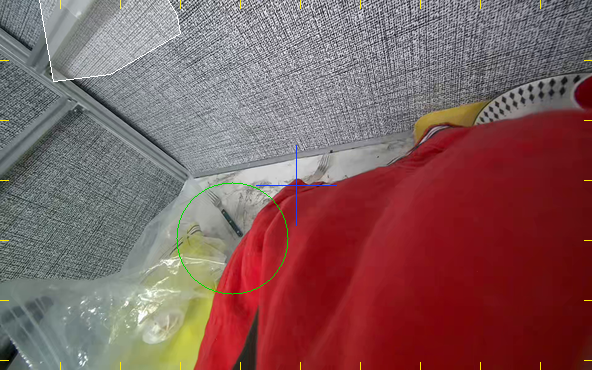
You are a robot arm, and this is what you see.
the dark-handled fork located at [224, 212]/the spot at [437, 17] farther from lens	dark-handled fork located at [224, 212]
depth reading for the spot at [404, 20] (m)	0.296
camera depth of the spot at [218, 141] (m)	0.628
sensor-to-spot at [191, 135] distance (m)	0.646
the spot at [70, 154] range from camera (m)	0.599
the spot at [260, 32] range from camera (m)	0.368
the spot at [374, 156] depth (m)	0.464
